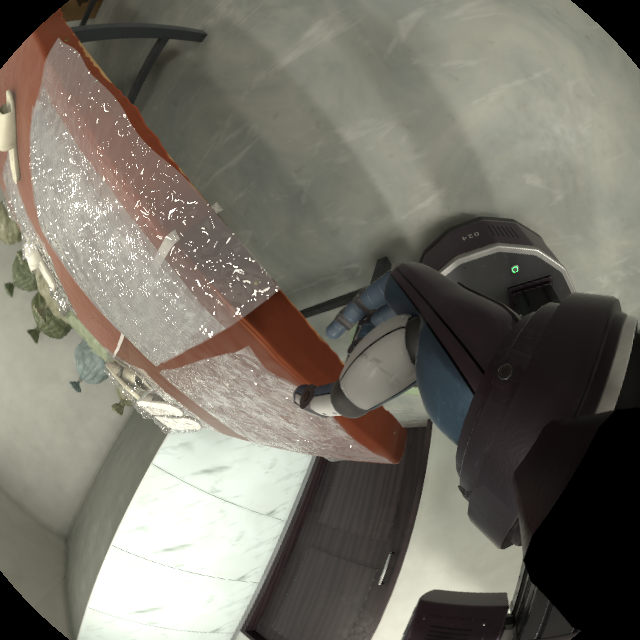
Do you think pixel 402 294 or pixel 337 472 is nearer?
pixel 402 294

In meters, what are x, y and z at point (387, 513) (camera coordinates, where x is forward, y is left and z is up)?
(1.171, -0.427, -1.225)

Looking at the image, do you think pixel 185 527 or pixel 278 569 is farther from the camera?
pixel 278 569

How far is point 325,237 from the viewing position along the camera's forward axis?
0.82m

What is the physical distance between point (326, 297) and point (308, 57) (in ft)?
2.90

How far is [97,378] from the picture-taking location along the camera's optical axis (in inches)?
56.90

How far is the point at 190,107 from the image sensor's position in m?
0.56

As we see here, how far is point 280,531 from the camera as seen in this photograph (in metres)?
1.33

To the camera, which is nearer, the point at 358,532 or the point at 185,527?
the point at 185,527

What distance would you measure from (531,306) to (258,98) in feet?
3.02

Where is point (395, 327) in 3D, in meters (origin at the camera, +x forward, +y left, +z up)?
(0.077, -0.024, -0.002)

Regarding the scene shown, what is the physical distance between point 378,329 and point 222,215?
3.258 feet

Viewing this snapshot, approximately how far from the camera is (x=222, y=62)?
1.386ft

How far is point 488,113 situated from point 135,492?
2.03 meters

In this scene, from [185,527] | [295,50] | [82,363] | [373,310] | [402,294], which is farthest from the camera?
[82,363]

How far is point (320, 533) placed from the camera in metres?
1.28

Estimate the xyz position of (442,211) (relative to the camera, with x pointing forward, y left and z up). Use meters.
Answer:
(0.613, -0.362, 0.320)

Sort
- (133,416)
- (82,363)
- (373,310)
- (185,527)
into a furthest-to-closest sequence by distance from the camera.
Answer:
(133,416), (82,363), (185,527), (373,310)

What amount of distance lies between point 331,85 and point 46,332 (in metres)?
2.85

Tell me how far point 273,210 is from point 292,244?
0.15 m

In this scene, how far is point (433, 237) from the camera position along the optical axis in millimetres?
680

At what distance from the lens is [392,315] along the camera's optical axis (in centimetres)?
13.4

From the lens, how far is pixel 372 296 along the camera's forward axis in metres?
0.13
